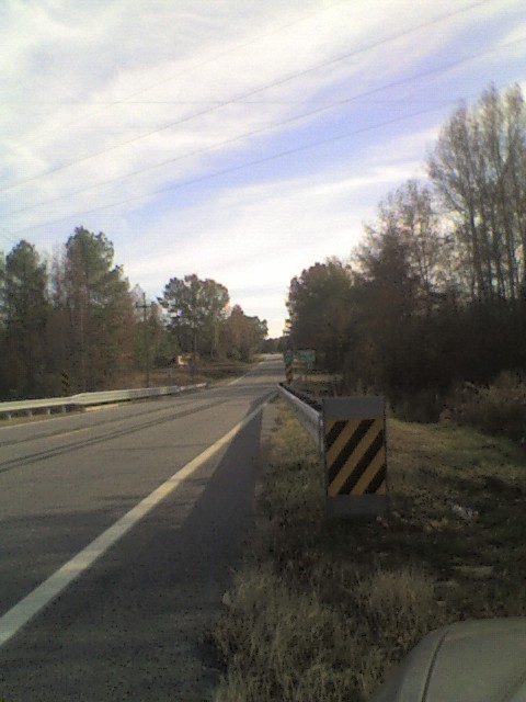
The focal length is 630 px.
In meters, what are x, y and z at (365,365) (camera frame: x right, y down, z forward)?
(6.48, 0.93, 39.88)

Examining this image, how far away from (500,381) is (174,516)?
61.1 ft

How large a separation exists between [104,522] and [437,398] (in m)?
23.5

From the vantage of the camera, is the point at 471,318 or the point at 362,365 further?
the point at 362,365

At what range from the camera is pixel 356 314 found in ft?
147

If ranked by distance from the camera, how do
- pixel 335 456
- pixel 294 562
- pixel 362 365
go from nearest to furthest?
pixel 294 562 → pixel 335 456 → pixel 362 365

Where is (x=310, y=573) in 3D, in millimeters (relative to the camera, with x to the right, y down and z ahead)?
(374, 1742, 4953)

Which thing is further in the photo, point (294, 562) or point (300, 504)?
point (300, 504)

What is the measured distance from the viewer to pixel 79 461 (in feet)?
39.9

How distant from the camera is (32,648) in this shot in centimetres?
396

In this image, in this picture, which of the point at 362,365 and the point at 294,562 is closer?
the point at 294,562

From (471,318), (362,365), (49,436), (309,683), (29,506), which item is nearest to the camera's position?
(309,683)

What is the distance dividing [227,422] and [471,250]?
23051 millimetres

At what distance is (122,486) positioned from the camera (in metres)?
9.41

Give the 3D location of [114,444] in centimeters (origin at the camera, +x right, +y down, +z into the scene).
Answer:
(-348, 220, 1480)

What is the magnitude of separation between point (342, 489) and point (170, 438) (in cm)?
995

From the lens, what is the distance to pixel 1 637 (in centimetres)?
411

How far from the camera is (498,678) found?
211 cm

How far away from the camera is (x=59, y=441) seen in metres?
16.0

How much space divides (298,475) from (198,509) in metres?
1.86

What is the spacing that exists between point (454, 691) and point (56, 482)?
8.76 meters

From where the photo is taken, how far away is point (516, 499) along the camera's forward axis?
792cm

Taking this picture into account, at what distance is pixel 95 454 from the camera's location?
42.9ft
